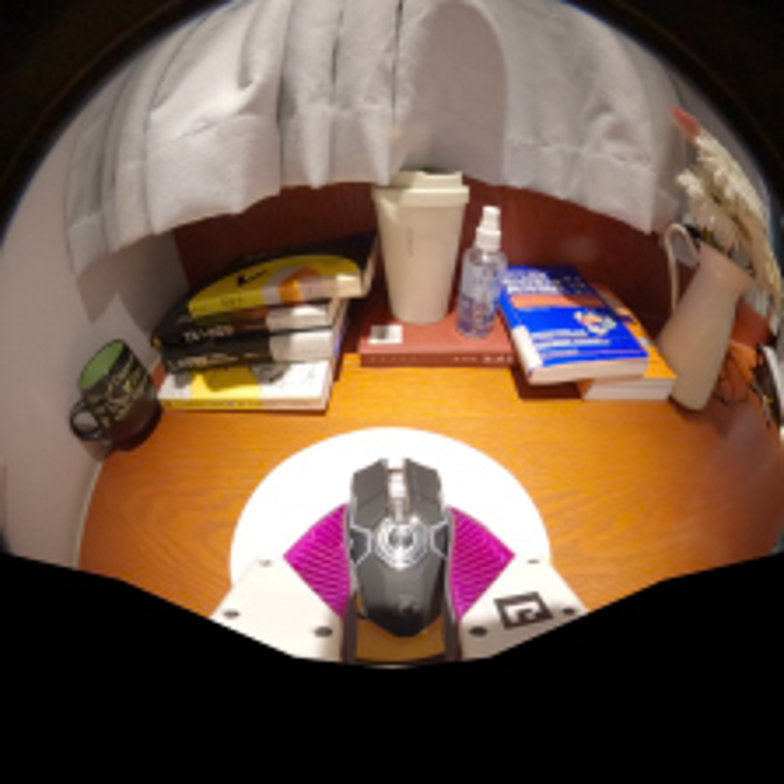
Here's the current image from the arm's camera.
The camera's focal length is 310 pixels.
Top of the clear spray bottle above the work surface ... 14.8 cm
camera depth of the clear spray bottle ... 25.4 cm
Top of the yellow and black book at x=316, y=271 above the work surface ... 9.7 cm
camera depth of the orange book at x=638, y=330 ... 30.2 cm
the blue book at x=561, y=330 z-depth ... 27.5 cm
